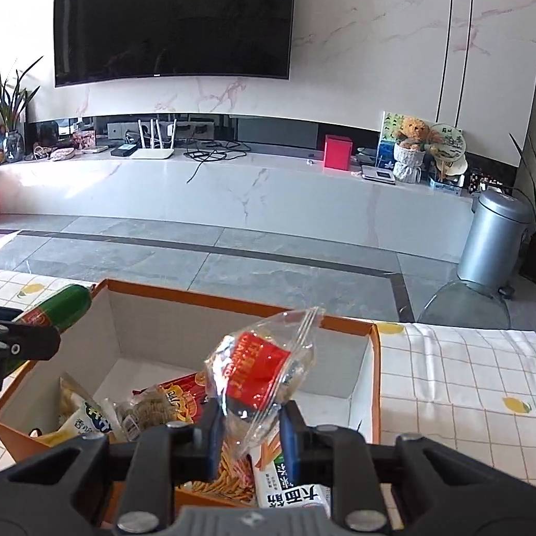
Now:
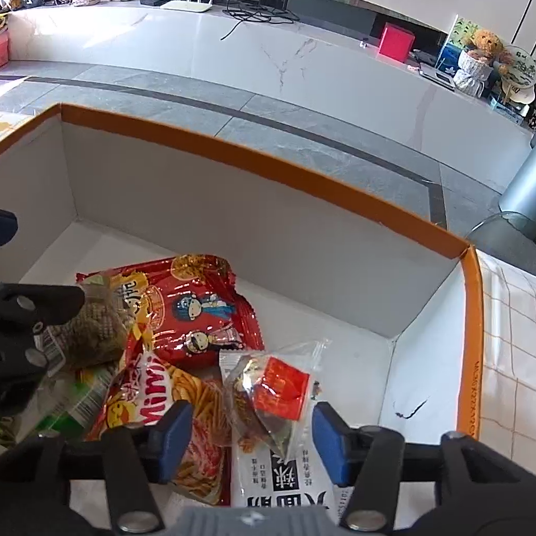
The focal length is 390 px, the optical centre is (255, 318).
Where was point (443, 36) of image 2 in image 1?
[377, 134]
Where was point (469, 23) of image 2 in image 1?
[396, 116]
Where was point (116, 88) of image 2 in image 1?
[103, 238]
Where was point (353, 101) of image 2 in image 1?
[310, 217]
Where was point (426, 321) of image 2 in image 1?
[360, 378]
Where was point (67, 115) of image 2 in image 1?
[111, 287]
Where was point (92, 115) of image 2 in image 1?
[131, 286]
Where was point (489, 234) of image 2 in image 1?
[453, 303]
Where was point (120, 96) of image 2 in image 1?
[107, 246]
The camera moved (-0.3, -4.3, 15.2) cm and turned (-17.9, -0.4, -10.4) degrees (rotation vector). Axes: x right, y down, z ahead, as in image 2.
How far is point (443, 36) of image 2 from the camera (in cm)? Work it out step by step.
In image 1: (377, 134)
Lens distortion: too large to triangulate
Estimated depth ≈ 114.7 cm
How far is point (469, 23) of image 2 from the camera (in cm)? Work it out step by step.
In image 1: (396, 116)
Lens distortion: too large to triangulate
Estimated depth ≈ 101.9 cm
